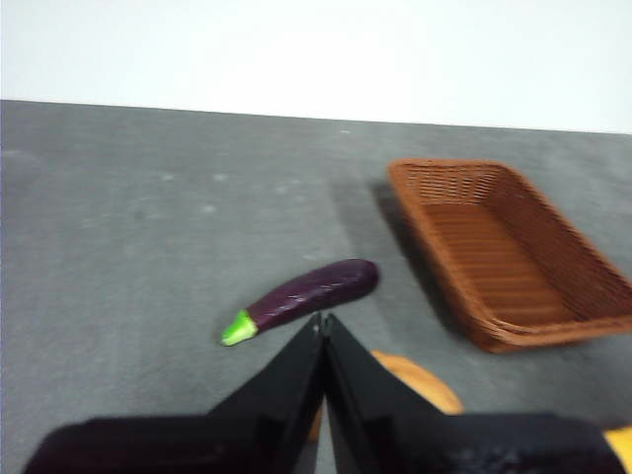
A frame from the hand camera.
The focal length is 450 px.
(1) If this photo were rotated 90 degrees clockwise, would the brown wicker basket at (525, 281) end up nearer the top or bottom?
Solution: bottom
(2) Which side of the image centre has room free of the brown wicker basket at (525, 281), right or left?
Solution: left
